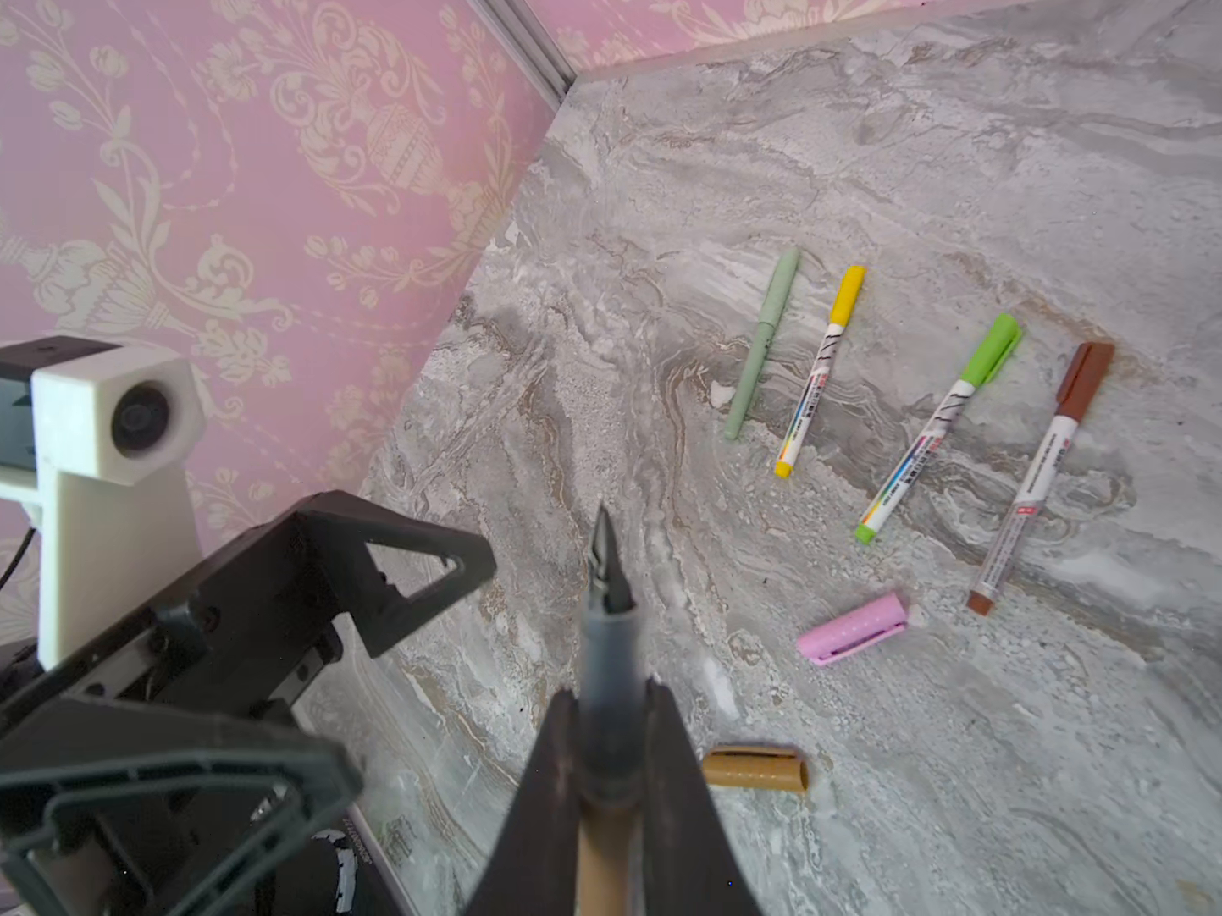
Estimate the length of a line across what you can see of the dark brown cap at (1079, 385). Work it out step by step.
Actual size ≈ 3.9 cm
Endpoints: (1066, 415), (1099, 342)
Size in the image = sqrt((1099 - 1066)^2 + (415 - 342)^2) = 80 px
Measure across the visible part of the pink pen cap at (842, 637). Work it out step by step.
Actual size ≈ 5.6 cm
Endpoints: (804, 655), (904, 608)
Size in the image = sqrt((904 - 804)^2 + (655 - 608)^2) = 110 px
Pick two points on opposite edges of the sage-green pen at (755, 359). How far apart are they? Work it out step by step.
Actual size ≈ 13.8 cm
Endpoints: (730, 439), (792, 247)
Size in the image = sqrt((792 - 730)^2 + (439 - 247)^2) = 202 px
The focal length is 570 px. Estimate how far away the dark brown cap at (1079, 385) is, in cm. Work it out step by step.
Depth = focal length * actual size / size in the image = 570 * 3.9 / 80 = 27.8 cm
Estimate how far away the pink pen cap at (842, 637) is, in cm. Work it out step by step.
Depth = focal length * actual size / size in the image = 570 * 5.6 / 110 = 29.0 cm
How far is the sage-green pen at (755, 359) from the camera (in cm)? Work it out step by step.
Depth = focal length * actual size / size in the image = 570 * 13.8 / 202 = 38.9 cm
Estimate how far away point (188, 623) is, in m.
0.18
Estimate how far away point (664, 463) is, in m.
0.42
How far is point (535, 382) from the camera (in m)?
0.53
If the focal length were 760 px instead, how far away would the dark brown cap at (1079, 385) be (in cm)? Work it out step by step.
Depth = focal length * actual size / size in the image = 760 * 3.9 / 80 = 37.0 cm
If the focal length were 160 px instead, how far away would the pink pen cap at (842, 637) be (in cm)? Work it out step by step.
Depth = focal length * actual size / size in the image = 160 * 5.6 / 110 = 8.1 cm
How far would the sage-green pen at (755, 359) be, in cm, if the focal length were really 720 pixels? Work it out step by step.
Depth = focal length * actual size / size in the image = 720 * 13.8 / 202 = 49.2 cm
